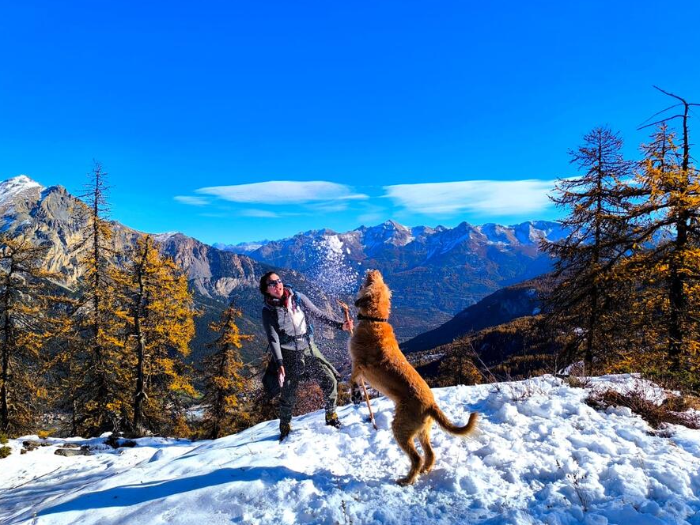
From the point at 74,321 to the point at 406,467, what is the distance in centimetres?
2108

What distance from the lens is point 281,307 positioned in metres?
6.08

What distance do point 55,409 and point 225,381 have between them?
355 inches

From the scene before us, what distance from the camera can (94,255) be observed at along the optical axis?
1879 cm

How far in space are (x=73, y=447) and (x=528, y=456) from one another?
1111 centimetres

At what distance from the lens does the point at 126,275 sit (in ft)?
64.5

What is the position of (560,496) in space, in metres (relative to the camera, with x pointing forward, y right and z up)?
(3.68, 2.07, -2.31)

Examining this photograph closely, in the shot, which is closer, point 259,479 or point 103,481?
point 259,479

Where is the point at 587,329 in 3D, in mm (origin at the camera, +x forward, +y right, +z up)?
(13093, 8200, -2337)

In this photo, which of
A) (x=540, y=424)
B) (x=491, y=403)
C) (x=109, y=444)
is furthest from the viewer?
(x=109, y=444)

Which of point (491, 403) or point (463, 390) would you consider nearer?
point (491, 403)

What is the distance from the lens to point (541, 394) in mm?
6187

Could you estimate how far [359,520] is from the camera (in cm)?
366

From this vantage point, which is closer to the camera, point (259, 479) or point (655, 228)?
point (259, 479)

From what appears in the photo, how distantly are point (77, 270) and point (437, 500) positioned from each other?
21.7 meters

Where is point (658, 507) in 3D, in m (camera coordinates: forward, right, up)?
(3.30, 2.71, -2.16)

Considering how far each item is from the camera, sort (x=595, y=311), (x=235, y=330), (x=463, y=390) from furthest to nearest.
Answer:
1. (x=235, y=330)
2. (x=595, y=311)
3. (x=463, y=390)

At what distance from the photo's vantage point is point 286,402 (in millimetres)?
6221

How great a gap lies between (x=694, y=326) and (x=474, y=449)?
9037 mm

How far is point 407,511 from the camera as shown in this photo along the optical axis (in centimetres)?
372

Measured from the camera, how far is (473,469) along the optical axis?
4.38 meters

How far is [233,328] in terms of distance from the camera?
23.0 metres

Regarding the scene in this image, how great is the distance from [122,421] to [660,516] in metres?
22.8
